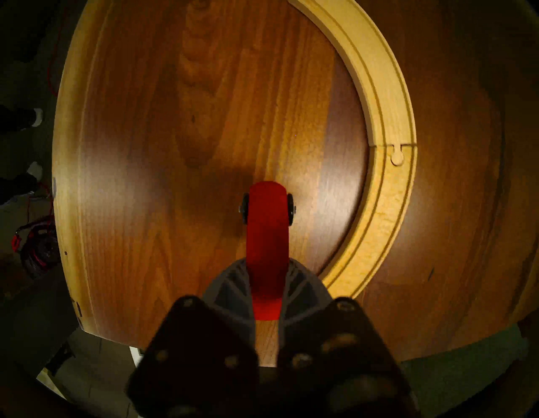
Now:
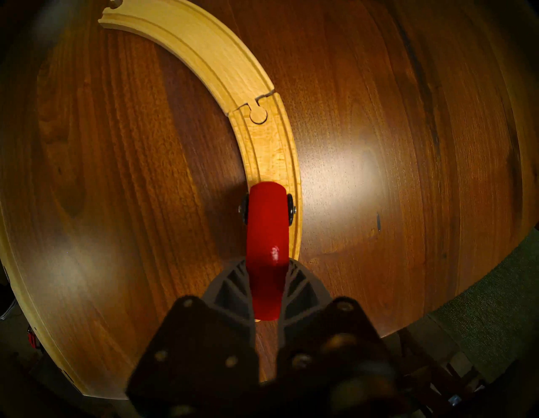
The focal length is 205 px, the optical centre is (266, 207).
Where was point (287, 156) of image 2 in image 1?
[401, 199]
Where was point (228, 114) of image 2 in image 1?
[376, 146]
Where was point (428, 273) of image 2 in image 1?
[439, 326]
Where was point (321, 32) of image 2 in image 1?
[457, 111]
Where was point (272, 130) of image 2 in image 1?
[401, 174]
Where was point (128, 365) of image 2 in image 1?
hidden
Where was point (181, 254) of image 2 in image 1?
hidden
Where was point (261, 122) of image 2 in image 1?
[396, 164]
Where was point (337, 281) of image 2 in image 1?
[381, 308]
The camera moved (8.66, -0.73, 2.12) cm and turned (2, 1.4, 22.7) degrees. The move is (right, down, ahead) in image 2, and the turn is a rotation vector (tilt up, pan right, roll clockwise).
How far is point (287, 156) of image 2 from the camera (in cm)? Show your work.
Match in image 1: (401, 199)
Lens distortion: too large to triangulate
Estimated depth ≈ 14.8 cm
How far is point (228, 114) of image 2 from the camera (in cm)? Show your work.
Match in image 1: (376, 146)
Lens distortion: too large to triangulate
Estimated depth ≈ 14.0 cm
